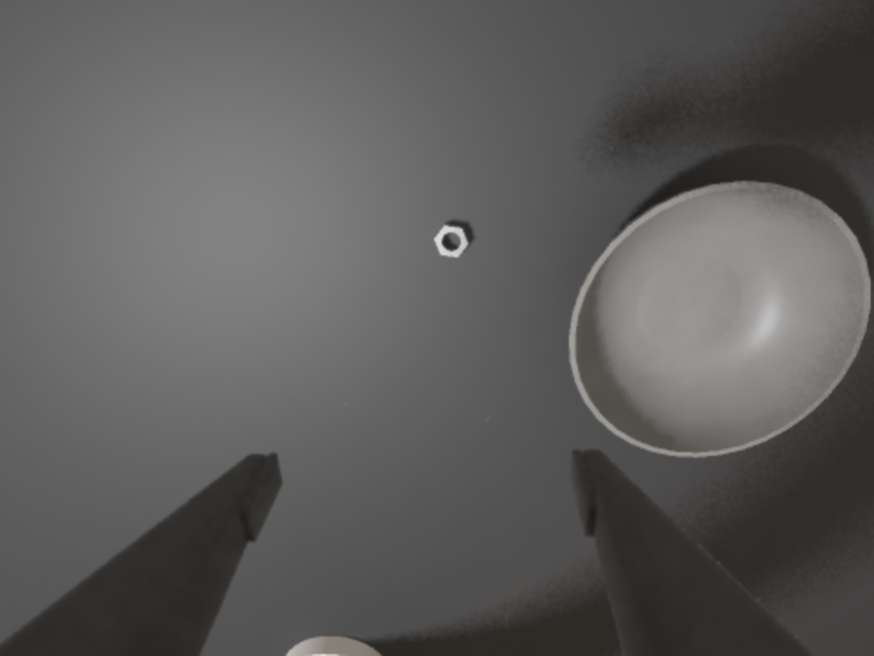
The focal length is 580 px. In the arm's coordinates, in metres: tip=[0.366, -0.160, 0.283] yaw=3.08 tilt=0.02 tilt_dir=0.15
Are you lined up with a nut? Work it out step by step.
Nut: pixel (447, 249)
Going straight down, the gripper lands at: (458, 233)
Gap right in the image ≈ -0.006 m
Gap up in the image ≈ -0.006 m
Image right, in the arm's axes = (cos(yaw), sin(yaw)) = (cos(3.08), sin(3.08)) = (-0.998, 0.062)
Image up, in the arm's axes = (-sin(yaw), cos(yaw)) = (-0.062, -0.998)
Move = gap right × image right + gap up × image up = -0.006 × (-0.998, 0.062) + (-0.006) × (-0.062, -0.998) = (0.006, 0.006) m
Target = tip + move = (0.366, -0.160) + (0.006, 0.006) = (0.372, -0.154) m
Distance to move = √(0.006² + 0.006²) = 0.008 m
Lined up (within 0.02 m)? 0.008 < 0.02, so yes
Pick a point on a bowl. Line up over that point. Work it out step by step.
Bowl: pixel (718, 318)
Going straight down, the gripper lands at: (458, 233)
Gap right in the image ≈ 0.153 m
Gap up in the image ≈ -0.048 m
Image right, in the arm's axes = (cos(yaw), sin(yaw)) = (cos(3.08), sin(3.08)) = (-0.998, 0.062)
Image up, in the arm's axes = (-sin(yaw), cos(yaw)) = (-0.062, -0.998)
Move = gap right × image right + gap up × image up = 0.153 × (-0.998, 0.062) + (-0.048) × (-0.062, -0.998) = (-0.150, 0.057) m
Target = tip + move = (0.366, -0.160) + (-0.150, 0.057) = (0.216, -0.103) m
Distance to move = √((-0.150)² + 0.057²) = 0.160 m
Already lined up (within 0.02 m)? 0.160 ≥ 0.02, so no
